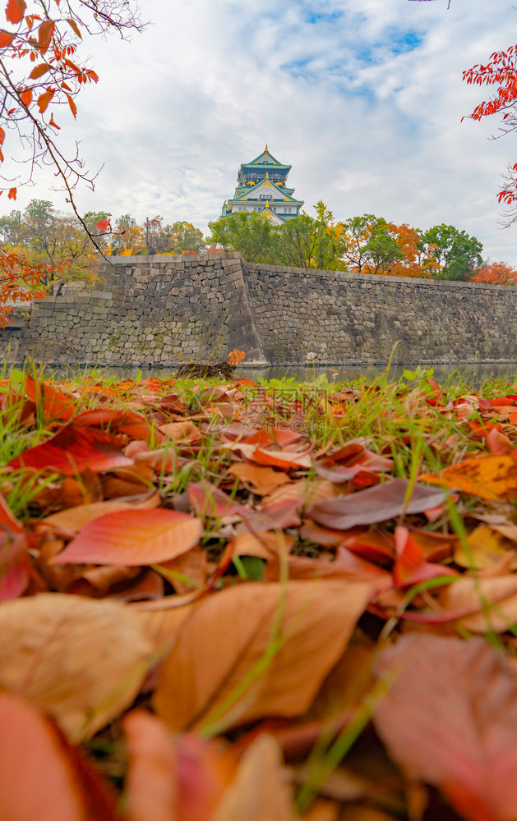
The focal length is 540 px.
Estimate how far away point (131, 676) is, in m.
0.300
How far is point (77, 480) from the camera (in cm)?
32.6
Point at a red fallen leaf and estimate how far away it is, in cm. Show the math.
Location: (132, 538)
Edge pixels: (50, 560), (201, 527)
Size in the image = √((201 - 50)² + (560 - 527)²) = 155 px
Physical size ≈ 9.0 cm
Depth = focal length × physical size / size in the image = 540 × 9.0 / 155 = 31.4 cm
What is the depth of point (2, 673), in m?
0.300
